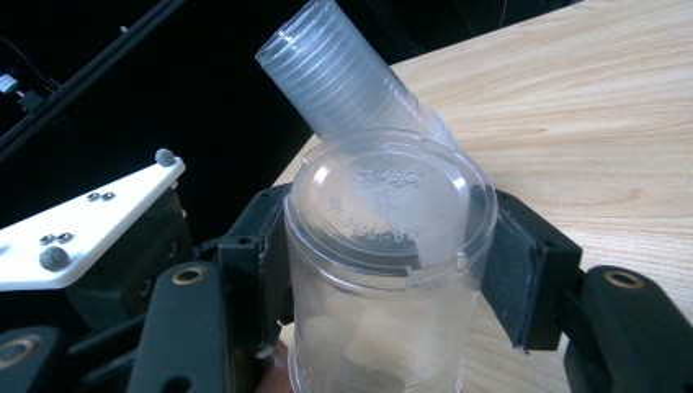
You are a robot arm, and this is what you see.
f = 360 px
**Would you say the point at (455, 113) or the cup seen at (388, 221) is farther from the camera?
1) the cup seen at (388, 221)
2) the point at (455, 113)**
2)

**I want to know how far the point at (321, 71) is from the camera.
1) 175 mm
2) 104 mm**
1)

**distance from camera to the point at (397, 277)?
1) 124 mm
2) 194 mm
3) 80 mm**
3)

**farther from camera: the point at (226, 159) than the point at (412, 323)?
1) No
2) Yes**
2)

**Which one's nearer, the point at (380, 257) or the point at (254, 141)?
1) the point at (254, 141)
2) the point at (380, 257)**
2)

